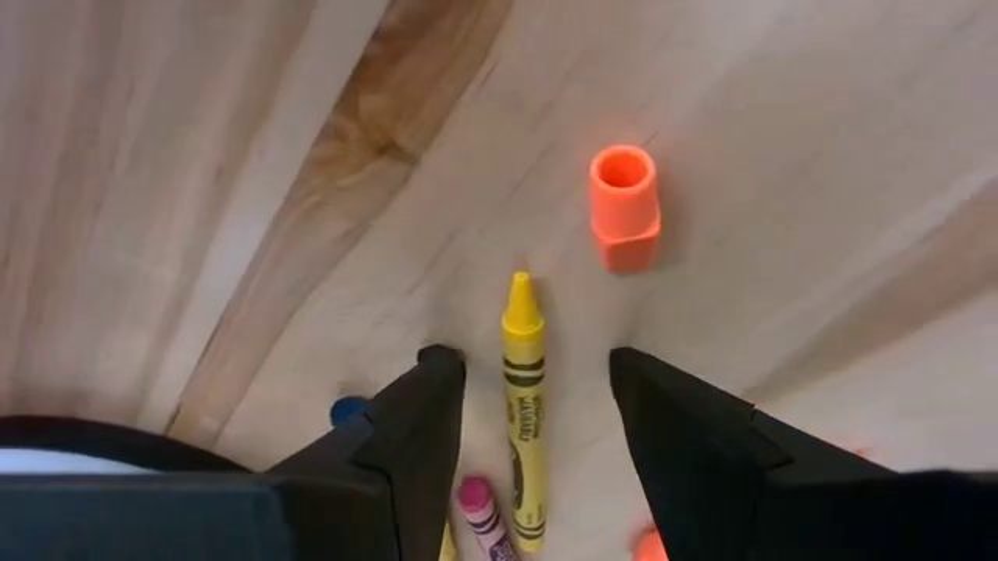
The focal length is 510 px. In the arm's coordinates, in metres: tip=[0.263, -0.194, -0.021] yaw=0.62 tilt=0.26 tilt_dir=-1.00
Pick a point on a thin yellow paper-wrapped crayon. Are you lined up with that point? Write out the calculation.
Thin yellow paper-wrapped crayon: at (524, 407)
Where the gripper would land: (548, 372)
Error right in the image ≈ -0.005 m
Error up in the image ≈ 0.001 m
Image right, in the arm's axes = (cos(yaw), sin(yaw)) = (cos(0.62), sin(0.62)) = (0.814, 0.581)
Image up, in the arm's axes = (-sin(yaw), cos(yaw)) = (-0.581, 0.814)
Move = error right · image right + error up · image up = -0.005 · (0.814, 0.581) + 0.001 · (-0.581, 0.814) = (-0.005, -0.002) m
New position = tip + move = (0.263, -0.194) + (-0.005, -0.002) = (0.258, -0.196) m
Length of the move = √((-0.005)² + (-0.002)²) = 0.005 m
Lined up (within 0.02 m)? 0.005 < 0.02, so yes
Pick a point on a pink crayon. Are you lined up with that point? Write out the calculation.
Pink crayon: at (479, 515)
Where the gripper would land: (548, 372)
Error right in the image ≈ -0.016 m
Error up in the image ≈ -0.038 m
Image right, in the arm's axes = (cos(yaw), sin(yaw)) = (cos(0.62), sin(0.62)) = (0.814, 0.581)
Image up, in the arm's axes = (-sin(yaw), cos(yaw)) = (-0.581, 0.814)
Move = error right · image right + error up · image up = -0.016 · (0.814, 0.581) + (-0.038) · (-0.581, 0.814) = (0.009, -0.040) m
New position = tip + move = (0.263, -0.194) + (0.009, -0.040) = (0.272, -0.234) m
Length of the move = √(0.009² + (-0.040)²) = 0.041 m
Lined up (within 0.02 m)? 0.041 ≥ 0.02, so no
